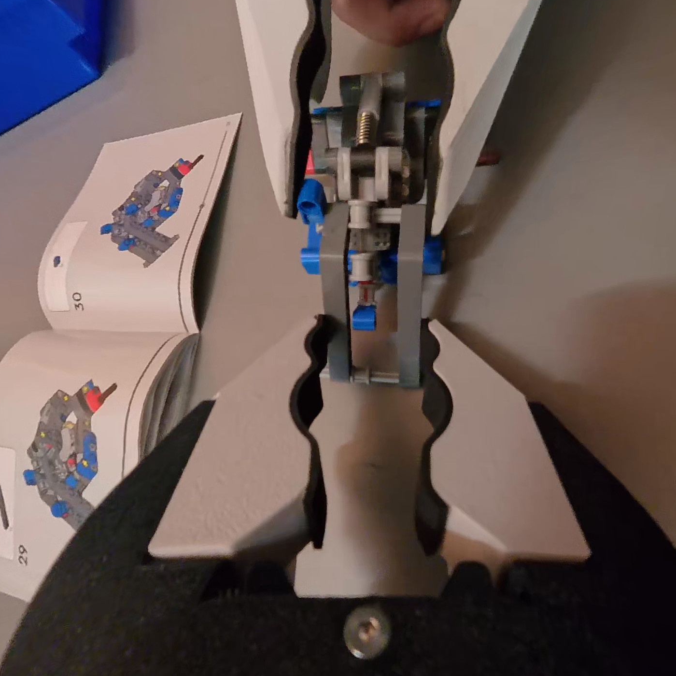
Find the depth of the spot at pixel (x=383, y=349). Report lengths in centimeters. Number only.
16.3
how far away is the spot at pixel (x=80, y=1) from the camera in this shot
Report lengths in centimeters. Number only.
28.9
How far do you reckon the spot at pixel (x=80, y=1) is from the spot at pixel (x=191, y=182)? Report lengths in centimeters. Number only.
17.1
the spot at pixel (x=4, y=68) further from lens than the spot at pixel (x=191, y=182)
Yes
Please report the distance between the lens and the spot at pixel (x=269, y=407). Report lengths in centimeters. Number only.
9.3
